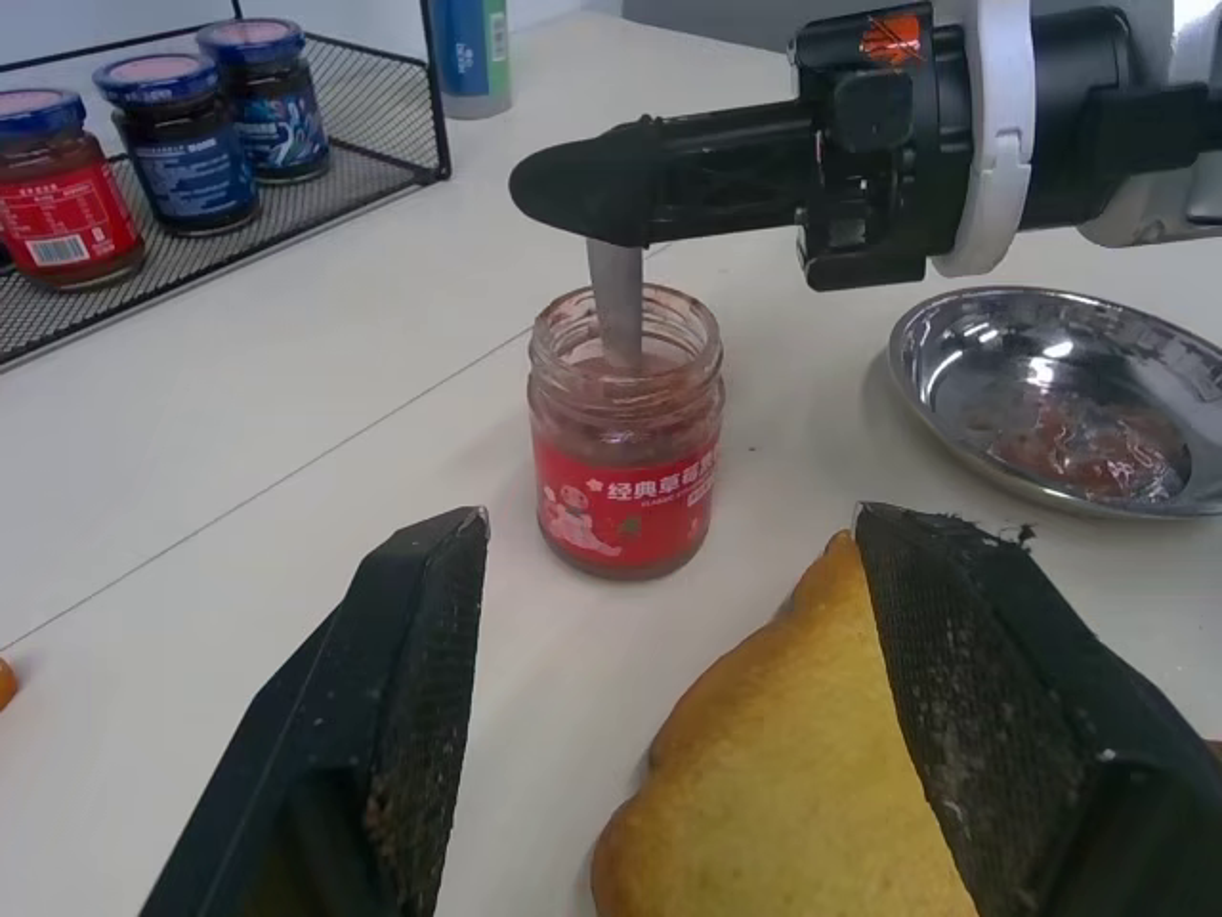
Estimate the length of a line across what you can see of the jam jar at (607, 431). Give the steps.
Real size ~ 5.2 cm
Edges: (533, 431), (718, 431)
Size in the image = 718 - 533 = 185 px
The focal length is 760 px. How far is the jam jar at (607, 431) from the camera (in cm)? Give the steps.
Depth = focal length * real size / size in the image = 760 * 5.2 / 185 = 21.4 cm
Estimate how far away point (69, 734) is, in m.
0.20
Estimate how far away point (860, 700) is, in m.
0.19
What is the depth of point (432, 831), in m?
0.07
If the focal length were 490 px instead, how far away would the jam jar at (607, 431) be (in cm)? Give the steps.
Depth = focal length * real size / size in the image = 490 * 5.2 / 185 = 13.8 cm
